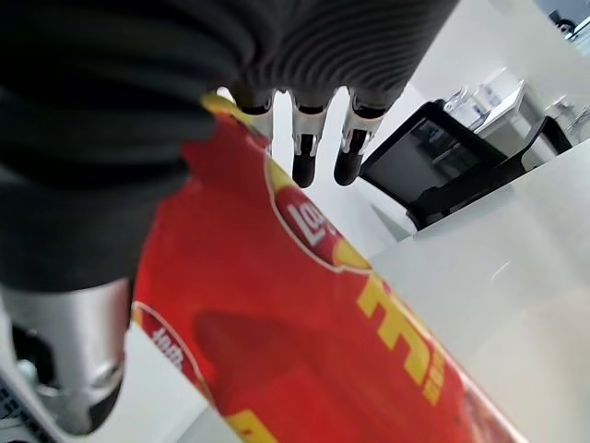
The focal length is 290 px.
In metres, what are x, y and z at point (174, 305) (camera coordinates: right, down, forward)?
(-0.032, 0.021, 0.089)

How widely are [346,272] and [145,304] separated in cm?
6.3

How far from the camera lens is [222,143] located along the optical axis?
0.297 feet

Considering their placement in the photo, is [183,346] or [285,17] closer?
[285,17]

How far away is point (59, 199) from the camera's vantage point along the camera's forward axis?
4.7 centimetres

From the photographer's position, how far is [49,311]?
0.181 ft

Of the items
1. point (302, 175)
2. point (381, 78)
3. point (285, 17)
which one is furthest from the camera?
point (302, 175)

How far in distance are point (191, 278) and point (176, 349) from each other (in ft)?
0.079

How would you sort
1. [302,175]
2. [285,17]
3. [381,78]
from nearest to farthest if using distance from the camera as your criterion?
[285,17]
[381,78]
[302,175]

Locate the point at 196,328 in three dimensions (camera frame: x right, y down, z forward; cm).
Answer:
(-2.5, 2.8, 8.8)

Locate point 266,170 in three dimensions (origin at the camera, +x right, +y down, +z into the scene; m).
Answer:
(-0.004, -0.020, 0.091)

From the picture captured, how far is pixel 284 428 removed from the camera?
0.285 ft

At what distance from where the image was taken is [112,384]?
0.221 ft

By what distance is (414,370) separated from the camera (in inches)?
3.42

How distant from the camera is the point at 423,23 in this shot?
0.067 meters

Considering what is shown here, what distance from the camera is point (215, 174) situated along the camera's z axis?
0.088 meters

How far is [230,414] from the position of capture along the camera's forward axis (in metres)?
0.090

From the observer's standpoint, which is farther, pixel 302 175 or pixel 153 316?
pixel 302 175

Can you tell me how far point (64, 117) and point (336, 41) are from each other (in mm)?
59

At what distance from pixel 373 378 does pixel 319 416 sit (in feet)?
0.063

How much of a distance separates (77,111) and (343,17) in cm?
5.6

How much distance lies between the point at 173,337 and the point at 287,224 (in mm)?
50
